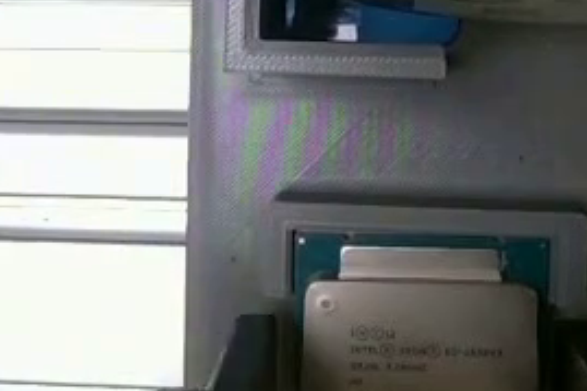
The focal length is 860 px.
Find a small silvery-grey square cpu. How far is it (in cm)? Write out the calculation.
Pixel: (420, 372)
Edges: (301, 382), (537, 387)
Span in pixels = √((537 − 301)² + (387 − 382)²) = 236 px
Real span ≈ 4.1 cm
Distance from the camera = focal length × real span / span in pixels = 860 × 4.1 / 236 = 14.9 cm
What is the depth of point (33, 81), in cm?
17.7
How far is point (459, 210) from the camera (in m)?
0.155
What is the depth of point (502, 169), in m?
0.162
